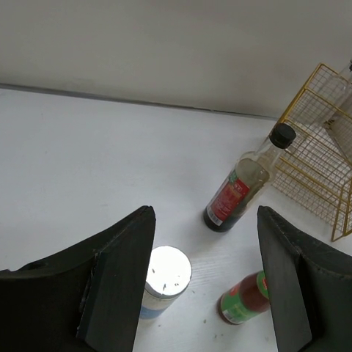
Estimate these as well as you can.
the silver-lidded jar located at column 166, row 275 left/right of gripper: left
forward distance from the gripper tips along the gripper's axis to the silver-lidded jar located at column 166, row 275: 3.3 cm
